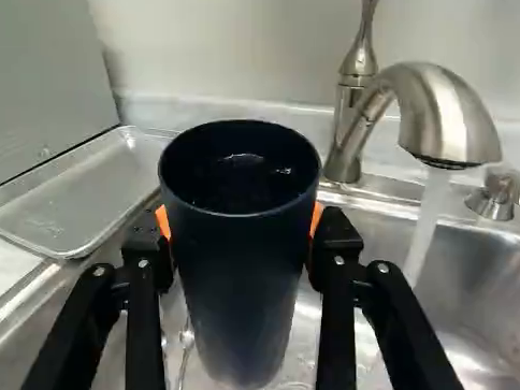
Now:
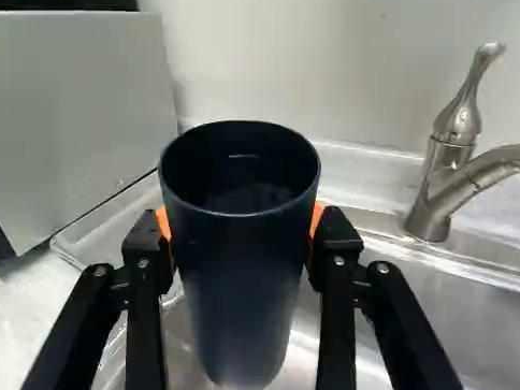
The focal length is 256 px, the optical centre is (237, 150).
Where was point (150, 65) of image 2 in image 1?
[73, 27]
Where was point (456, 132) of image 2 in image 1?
[357, 75]
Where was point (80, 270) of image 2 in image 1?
out of view
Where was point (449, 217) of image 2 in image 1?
[358, 158]
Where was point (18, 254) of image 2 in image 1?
out of view
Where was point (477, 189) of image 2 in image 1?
[368, 123]
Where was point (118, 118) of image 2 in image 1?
[37, 82]
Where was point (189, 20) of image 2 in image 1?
out of view
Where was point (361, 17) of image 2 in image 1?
out of view
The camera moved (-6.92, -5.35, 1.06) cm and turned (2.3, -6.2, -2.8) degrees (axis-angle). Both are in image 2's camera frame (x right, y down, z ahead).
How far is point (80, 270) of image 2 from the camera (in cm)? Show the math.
In image 1: out of view, so can't triangulate
Depth by eye ≈ 34.9 cm
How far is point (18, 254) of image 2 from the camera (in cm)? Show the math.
In image 1: out of view, so can't triangulate
Depth by eye ≈ 33.8 cm
